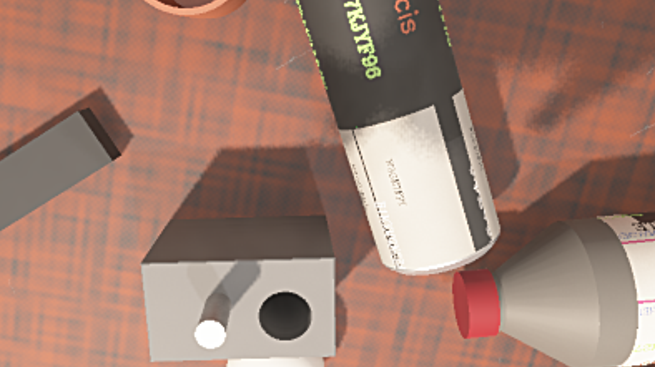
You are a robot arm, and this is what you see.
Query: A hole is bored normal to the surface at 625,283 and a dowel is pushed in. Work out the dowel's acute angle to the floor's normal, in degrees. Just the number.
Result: 28
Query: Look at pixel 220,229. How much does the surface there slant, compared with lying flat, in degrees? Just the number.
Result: 90
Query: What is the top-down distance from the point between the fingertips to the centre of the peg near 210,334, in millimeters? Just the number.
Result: 33
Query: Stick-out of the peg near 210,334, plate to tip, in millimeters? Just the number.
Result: 27
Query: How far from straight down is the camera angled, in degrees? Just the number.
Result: 12
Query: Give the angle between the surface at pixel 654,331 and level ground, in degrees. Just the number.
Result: 9
